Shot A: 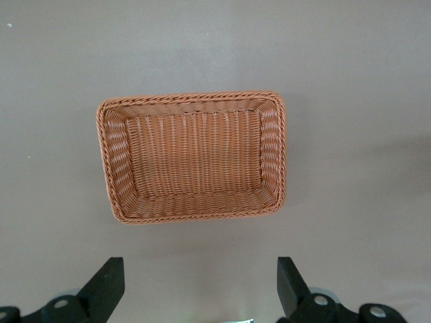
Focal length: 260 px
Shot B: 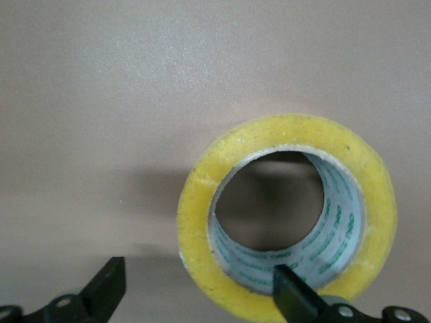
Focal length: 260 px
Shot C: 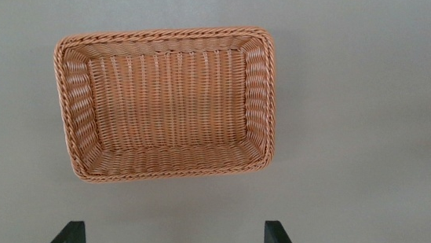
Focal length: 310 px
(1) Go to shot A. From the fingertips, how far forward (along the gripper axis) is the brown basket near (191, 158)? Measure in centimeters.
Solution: About 38.8 centimetres.
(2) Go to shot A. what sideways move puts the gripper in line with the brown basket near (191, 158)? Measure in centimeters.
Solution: Close to 4.3 centimetres left.
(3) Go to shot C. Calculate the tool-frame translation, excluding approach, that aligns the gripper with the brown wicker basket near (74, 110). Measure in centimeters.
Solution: Adjust 18.7 centimetres left and 3.7 centimetres up.
